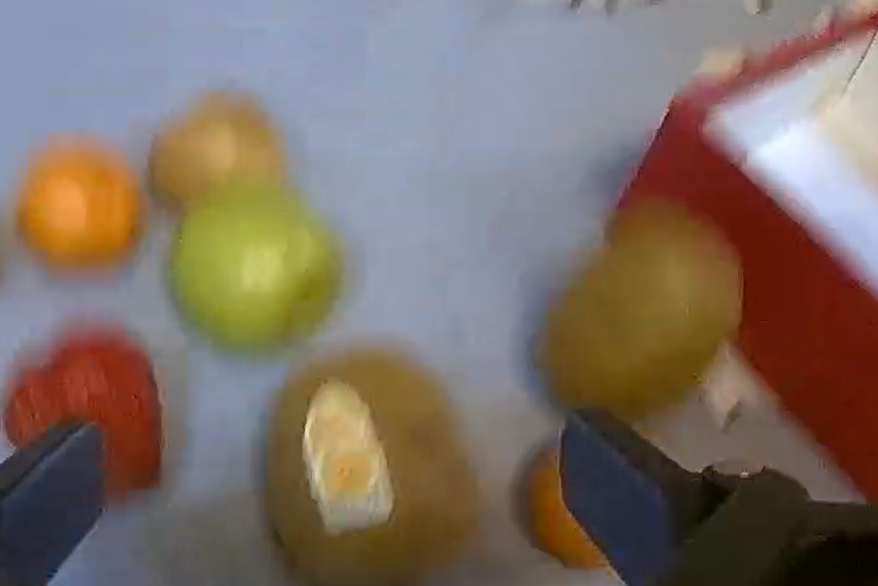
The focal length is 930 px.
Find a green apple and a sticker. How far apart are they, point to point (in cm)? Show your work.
Green apple: at (254, 264), depth ≈ 25.9 cm
Sticker: at (372, 485), depth ≈ 20.9 cm
Gap in the image plane ≈ 5.7 cm
Depth gap = 25.9 − 20.9 = 5.0 cm
Straight-line distance = √(gap in the image plane² + depth gap²) = √(5.7² + 5.0²) = 7.6 cm
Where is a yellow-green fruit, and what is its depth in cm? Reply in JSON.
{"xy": [647, 310], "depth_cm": 24.4}
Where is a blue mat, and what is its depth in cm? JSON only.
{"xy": [429, 79], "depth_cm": 38.1}
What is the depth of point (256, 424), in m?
0.259
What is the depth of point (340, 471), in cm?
21.1
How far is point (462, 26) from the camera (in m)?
0.408
